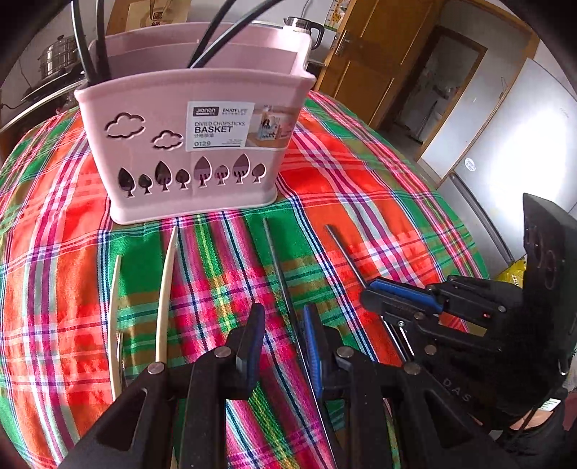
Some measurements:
I need the depth offset of the spot at pixel column 403, row 261 relative to the pink plastic divided chopstick basket at column 188, row 144, please.
A) 3.1 inches
B) 5.2 inches
C) 1.1 inches
D) 1.8 inches

A)

Would you say the spot at pixel column 369, row 202 sits under 4 inches away from the camera?
A) No
B) Yes

A)

Am I right that the spot at pixel column 354, row 259 is closer to the camera than the spot at pixel column 184, row 152, or not?
A) Yes
B) No

B)

between the spot at pixel column 281, row 210 and the spot at pixel column 316, row 371 which is further from camera
A) the spot at pixel column 281, row 210
B) the spot at pixel column 316, row 371

A)

